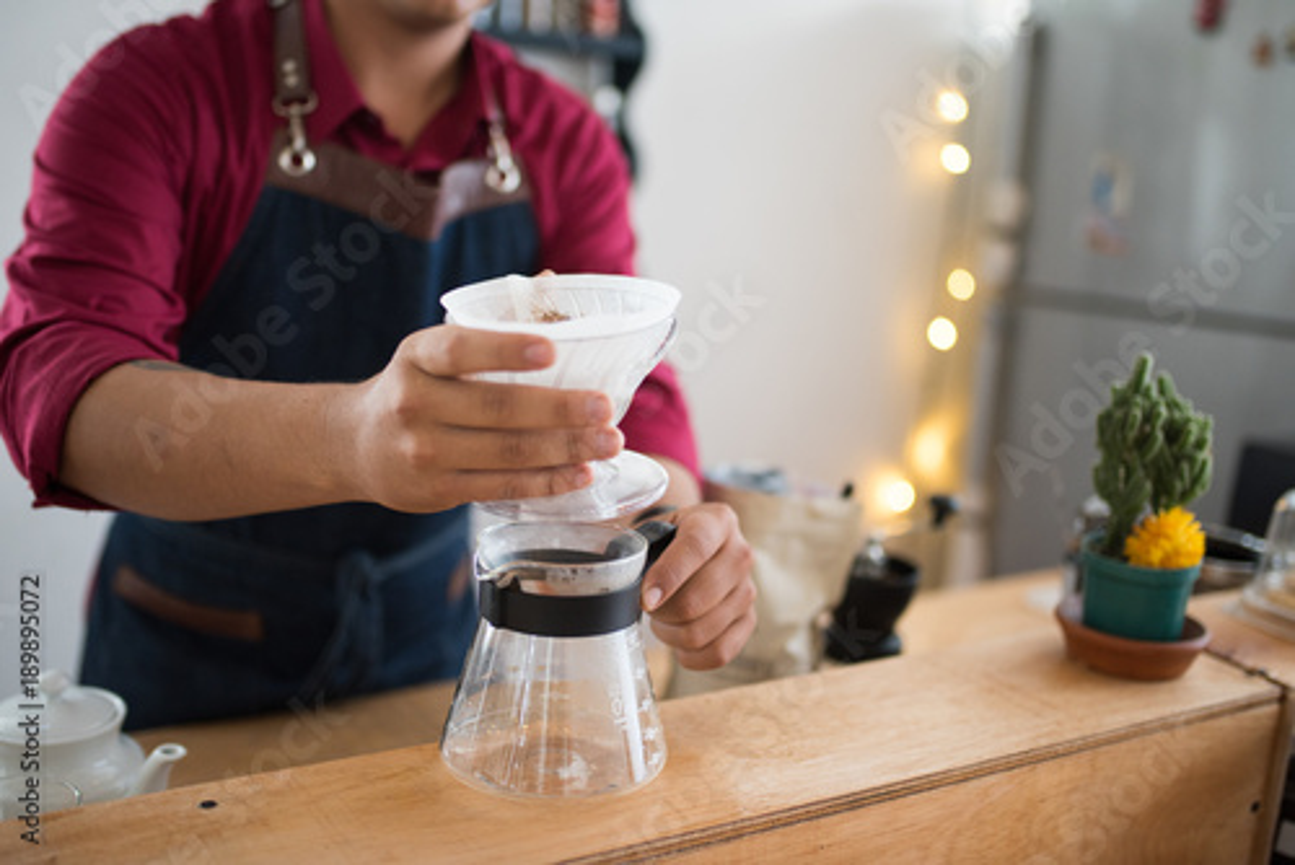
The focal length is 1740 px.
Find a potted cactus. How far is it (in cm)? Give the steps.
Pixel: (1146, 508)
Opposite edges: (1135, 638), (1151, 358)
Size in pixels = sqrt((1151 - 1135)^2 + (638 - 358)^2) = 280 px
Actual size: about 17.0 cm
Depth = focal length * actual size / size in pixels = 1740 * 17.0 / 280 = 105.6 cm
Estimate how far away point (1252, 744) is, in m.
1.052
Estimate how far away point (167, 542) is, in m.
1.303
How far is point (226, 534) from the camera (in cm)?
130.5
